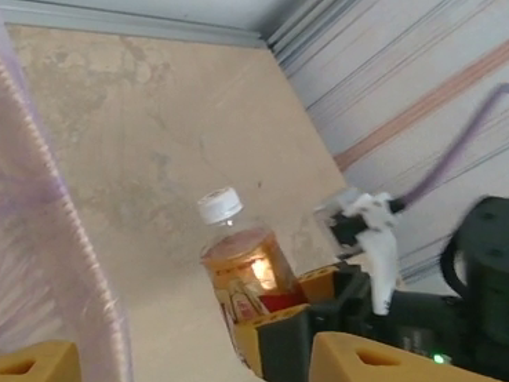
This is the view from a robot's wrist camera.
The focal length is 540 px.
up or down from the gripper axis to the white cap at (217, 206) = Down
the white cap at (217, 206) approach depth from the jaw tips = 31.1cm
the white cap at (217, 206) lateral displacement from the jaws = Right: 2.2cm
